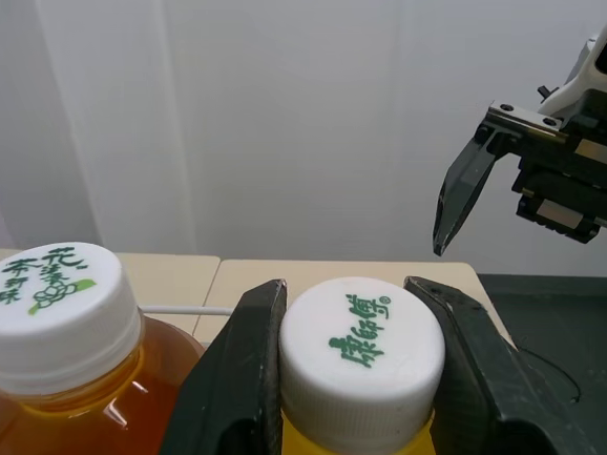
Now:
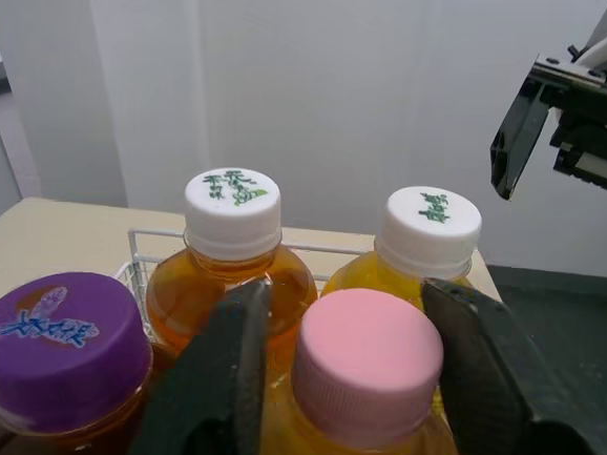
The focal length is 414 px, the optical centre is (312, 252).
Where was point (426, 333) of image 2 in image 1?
moved
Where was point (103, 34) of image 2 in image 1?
[61, 70]
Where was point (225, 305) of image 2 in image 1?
on the gripper
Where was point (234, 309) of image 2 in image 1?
on the gripper
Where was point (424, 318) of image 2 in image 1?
on the gripper
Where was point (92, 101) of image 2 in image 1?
[55, 140]
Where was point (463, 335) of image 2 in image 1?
on the gripper
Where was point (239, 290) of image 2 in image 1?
on the gripper
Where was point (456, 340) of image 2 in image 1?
on the gripper
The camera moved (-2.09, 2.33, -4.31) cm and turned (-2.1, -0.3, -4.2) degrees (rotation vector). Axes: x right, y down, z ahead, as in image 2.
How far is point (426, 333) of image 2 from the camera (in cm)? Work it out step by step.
Same point in image 1: it moved, so can't triangulate
Depth ≈ 8.2 cm
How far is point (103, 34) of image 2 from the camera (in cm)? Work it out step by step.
Same point in image 1: (61, 70)
Lens distortion: small
Without the rotation = (61, 70) rotated by (2.1, 0.3, 4.2) degrees = (74, 34)
Parallax in x = 74 - 103 = -29 px
Pixels from centre = 74 - 312 = -238 px
Depth = (focal length · move right - pixels from centre · move ahead) / parallax = (414 · (-2.09) - (-238) · (-4.31)) / (-29) = (-865.26 - 1025.78) / (-29) = -1891.04 / (-29) = 65.2 cm
